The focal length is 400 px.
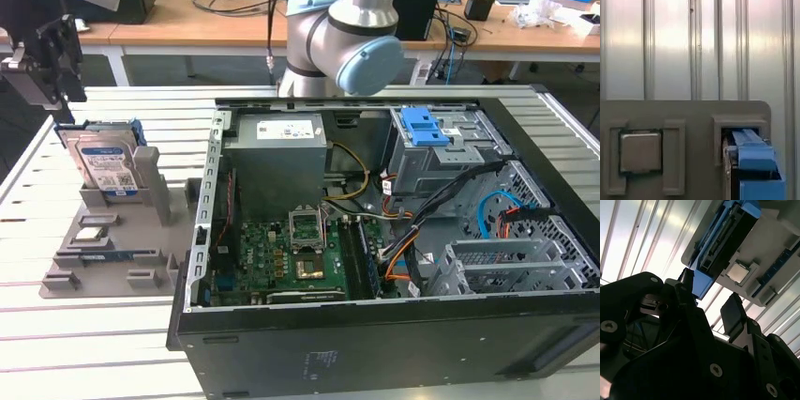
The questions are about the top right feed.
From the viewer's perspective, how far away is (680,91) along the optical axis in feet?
1.111

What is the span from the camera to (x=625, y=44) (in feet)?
1.120

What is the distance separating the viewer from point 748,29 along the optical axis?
33.7 centimetres

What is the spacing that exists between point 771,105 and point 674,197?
111 mm

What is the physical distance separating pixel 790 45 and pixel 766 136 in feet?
0.268

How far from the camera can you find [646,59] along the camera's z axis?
1.127ft

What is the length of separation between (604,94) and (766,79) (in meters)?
0.139

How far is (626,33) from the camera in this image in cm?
34.1

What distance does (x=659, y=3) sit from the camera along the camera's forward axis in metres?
0.340

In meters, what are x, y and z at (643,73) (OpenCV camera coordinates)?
(-0.047, -0.023, 0.340)

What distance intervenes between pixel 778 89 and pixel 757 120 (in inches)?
1.43

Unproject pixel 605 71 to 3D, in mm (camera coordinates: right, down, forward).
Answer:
(-80, -25, 343)

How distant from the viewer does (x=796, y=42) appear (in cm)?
33.5

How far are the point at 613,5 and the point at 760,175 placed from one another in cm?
22.3

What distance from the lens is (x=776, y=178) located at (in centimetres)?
18.2

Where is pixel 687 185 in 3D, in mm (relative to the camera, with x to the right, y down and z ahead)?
(-10, 70, 331)

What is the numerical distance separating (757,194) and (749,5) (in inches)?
7.93

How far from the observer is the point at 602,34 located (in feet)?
1.140
